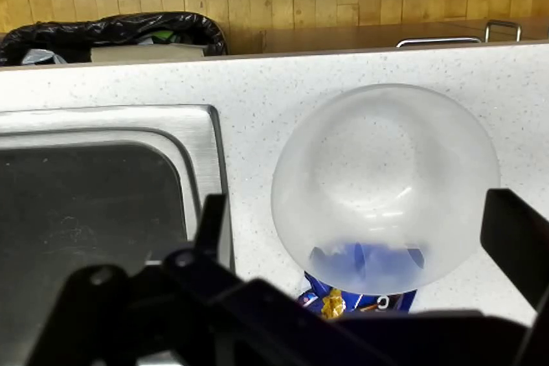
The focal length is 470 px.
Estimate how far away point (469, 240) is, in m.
0.470
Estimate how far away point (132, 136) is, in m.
0.471
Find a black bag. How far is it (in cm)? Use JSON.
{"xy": [65, 37], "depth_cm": 79.6}
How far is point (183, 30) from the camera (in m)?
0.811
